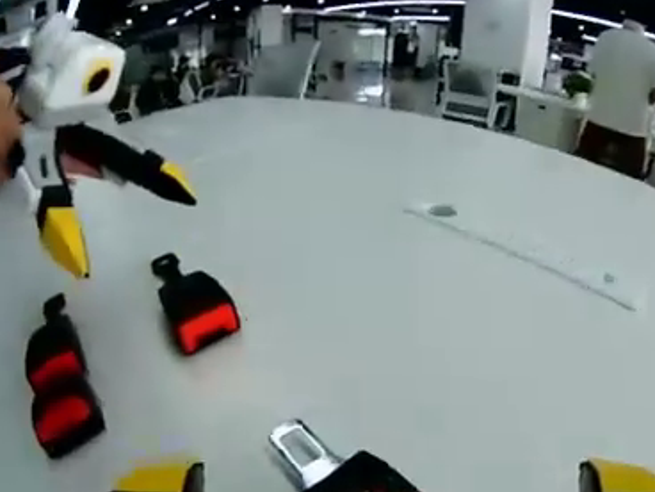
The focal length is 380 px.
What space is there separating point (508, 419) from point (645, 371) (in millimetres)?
140

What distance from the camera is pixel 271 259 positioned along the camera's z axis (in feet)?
1.191

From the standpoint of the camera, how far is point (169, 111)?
5.046 ft

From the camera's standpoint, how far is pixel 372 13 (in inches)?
235.39

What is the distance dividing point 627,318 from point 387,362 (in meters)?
0.236

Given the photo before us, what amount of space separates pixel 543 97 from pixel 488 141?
231.3 centimetres

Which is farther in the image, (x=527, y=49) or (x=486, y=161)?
(x=527, y=49)

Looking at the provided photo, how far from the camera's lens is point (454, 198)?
1.598ft

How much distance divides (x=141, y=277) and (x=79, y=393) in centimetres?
17.3

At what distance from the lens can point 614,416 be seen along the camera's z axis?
17.6cm

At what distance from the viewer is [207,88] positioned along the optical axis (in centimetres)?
543.8

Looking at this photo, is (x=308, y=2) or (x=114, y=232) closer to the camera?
(x=114, y=232)

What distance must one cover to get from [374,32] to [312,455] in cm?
667.5

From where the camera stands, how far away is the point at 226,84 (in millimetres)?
5626

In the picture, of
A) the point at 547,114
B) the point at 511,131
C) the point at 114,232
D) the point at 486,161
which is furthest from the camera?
the point at 511,131

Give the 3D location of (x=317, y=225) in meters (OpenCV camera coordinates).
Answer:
(-0.011, -0.023, 0.422)

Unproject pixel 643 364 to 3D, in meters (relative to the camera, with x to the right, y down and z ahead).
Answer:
(0.251, 0.086, 0.210)

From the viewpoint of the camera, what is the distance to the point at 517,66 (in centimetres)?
417.7

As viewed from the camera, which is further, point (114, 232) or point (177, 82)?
point (177, 82)

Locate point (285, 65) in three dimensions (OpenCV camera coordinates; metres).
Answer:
(-0.210, -0.836, 1.589)

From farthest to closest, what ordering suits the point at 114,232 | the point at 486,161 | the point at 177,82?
the point at 177,82, the point at 486,161, the point at 114,232

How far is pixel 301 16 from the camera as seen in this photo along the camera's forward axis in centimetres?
590.4

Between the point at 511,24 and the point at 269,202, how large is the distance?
5.245m
